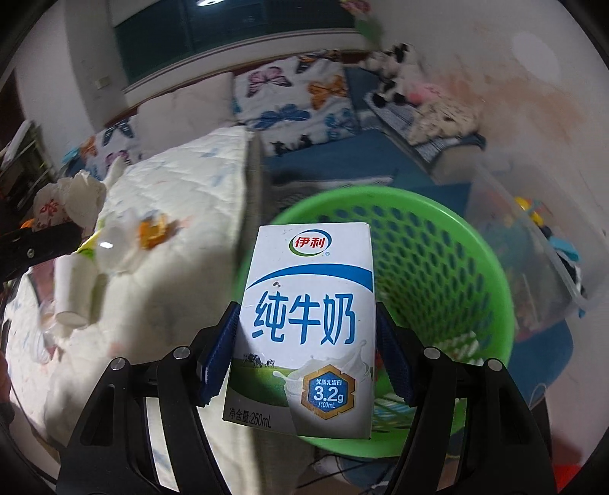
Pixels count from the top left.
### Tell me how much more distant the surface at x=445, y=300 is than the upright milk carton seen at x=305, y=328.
~17.2 cm

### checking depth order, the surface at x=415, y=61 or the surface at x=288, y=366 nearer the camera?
The surface at x=288, y=366

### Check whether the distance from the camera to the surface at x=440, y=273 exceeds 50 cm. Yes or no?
No

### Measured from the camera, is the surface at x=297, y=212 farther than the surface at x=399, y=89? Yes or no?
No

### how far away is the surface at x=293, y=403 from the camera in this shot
~7.9 cm

